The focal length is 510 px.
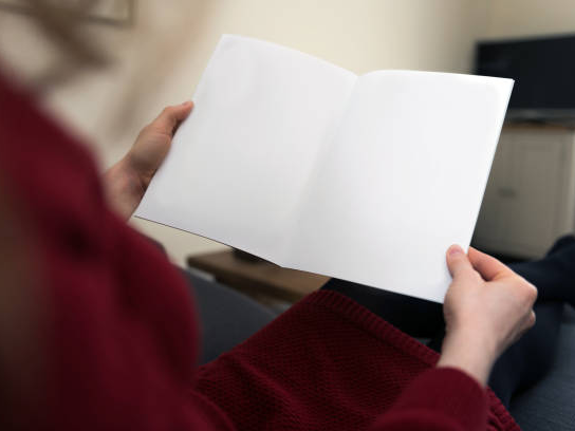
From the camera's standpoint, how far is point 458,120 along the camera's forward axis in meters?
0.59

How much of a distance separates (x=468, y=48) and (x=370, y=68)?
106 centimetres

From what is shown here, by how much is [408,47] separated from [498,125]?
8.20 feet

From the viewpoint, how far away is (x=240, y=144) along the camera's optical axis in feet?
2.19

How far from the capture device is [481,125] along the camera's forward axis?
58 centimetres

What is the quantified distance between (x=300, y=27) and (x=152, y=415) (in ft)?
7.07

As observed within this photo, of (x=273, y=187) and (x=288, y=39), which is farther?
(x=288, y=39)

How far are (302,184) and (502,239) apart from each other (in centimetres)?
272

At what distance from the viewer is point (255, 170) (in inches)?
25.7

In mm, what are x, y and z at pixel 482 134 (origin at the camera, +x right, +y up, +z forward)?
(220, 91, 572)

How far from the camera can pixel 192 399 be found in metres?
0.48

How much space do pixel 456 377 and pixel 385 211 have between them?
0.80 ft

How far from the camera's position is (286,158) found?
658 millimetres

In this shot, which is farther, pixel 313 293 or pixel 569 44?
pixel 569 44

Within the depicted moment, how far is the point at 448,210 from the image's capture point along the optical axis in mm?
558

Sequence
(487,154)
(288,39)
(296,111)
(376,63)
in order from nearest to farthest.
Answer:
(487,154) < (296,111) < (288,39) < (376,63)

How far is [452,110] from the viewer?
23.4 inches

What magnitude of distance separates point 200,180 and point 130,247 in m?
0.39

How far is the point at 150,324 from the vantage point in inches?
10.5

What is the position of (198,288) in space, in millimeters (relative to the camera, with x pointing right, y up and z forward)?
(-195, -160, 1104)

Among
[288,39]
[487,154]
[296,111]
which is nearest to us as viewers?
[487,154]

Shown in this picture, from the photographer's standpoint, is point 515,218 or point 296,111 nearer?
point 296,111

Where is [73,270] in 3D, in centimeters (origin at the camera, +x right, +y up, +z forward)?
(-9, -2, 21)
